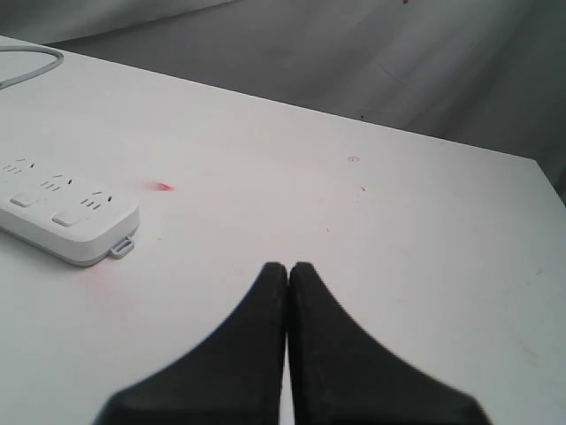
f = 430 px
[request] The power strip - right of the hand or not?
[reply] No.
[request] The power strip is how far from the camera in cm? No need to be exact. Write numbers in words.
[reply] Thirty-four centimetres.
